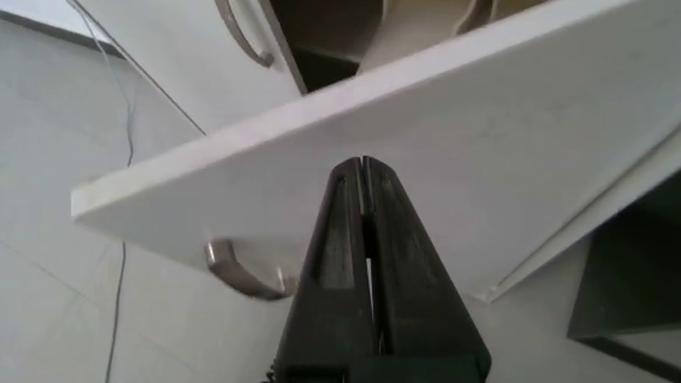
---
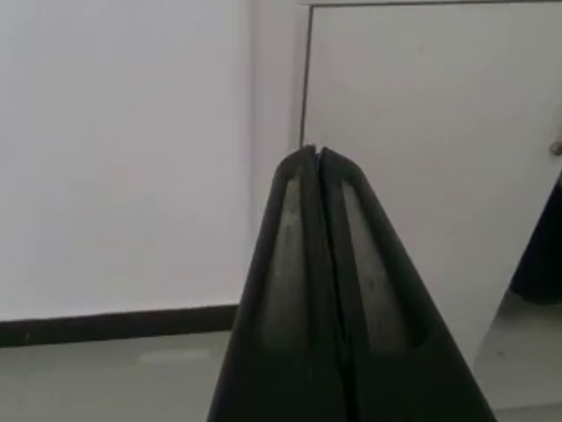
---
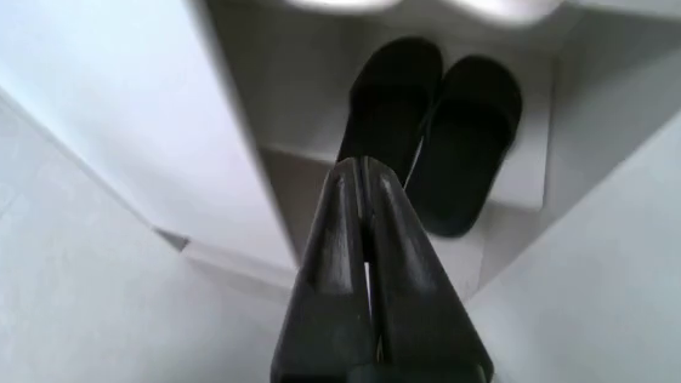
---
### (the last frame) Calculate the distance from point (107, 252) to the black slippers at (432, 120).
29.3 inches

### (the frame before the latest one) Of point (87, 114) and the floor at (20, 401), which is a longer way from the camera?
the floor at (20, 401)

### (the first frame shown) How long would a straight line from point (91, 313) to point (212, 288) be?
15.8 inches

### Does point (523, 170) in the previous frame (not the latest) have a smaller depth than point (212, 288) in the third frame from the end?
yes

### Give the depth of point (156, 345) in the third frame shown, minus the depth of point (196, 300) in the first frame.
-10.8 inches

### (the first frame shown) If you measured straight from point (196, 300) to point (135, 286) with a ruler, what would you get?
8.3 inches

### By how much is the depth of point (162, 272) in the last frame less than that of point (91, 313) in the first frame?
11.8 inches

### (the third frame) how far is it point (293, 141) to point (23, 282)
29.5 inches

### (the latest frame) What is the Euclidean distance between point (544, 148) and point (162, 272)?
28.5 inches

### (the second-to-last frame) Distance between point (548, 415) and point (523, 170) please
26.5 inches

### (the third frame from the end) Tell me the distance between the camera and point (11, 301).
46.3 inches

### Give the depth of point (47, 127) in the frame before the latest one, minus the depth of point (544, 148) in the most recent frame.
13.4 inches

